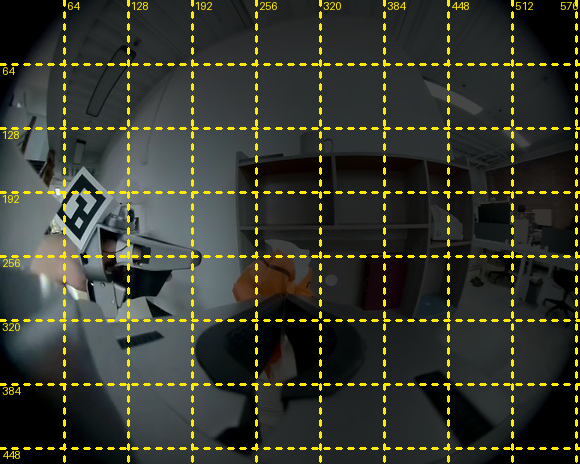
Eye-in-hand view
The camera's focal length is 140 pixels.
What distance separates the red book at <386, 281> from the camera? 43.5 centimetres, roughly.
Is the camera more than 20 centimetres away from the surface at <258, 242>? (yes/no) yes
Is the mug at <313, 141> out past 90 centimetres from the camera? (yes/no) no
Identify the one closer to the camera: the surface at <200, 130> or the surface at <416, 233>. Should be the surface at <416, 233>.
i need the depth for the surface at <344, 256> Its depth is about 50.5 centimetres.
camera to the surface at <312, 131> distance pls That's 38.8 centimetres.
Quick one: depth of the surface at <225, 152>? Close to 56.9 centimetres.
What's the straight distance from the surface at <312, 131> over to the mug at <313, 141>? Just about 3.7 centimetres.
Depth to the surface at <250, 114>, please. It's about 52.9 centimetres away.
